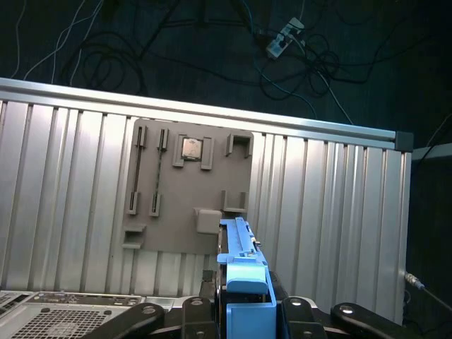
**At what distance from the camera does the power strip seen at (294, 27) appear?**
138.9 centimetres

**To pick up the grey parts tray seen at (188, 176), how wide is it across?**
19.8 centimetres

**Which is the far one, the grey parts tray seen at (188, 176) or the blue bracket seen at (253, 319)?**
the grey parts tray

